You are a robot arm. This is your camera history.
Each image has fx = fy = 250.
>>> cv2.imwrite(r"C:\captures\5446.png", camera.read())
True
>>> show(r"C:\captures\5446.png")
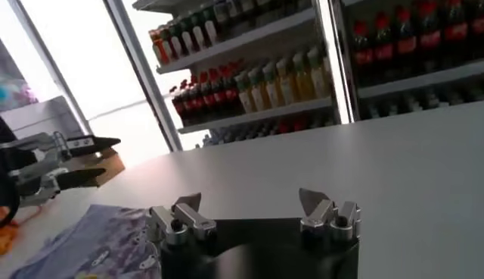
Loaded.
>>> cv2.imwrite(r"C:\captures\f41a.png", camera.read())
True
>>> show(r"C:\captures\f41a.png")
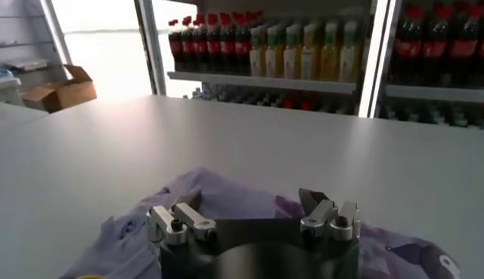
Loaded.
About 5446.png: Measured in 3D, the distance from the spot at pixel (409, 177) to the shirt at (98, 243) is 53.7 centimetres.
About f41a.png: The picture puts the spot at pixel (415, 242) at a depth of 21.4 centimetres.
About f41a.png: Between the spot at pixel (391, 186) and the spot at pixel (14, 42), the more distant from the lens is the spot at pixel (14, 42).
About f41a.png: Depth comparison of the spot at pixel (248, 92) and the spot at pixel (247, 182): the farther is the spot at pixel (248, 92).
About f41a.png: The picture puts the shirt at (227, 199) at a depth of 28.2 centimetres.
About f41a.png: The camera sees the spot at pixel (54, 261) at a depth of 23.0 centimetres.
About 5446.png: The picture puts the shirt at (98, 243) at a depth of 46.1 centimetres.
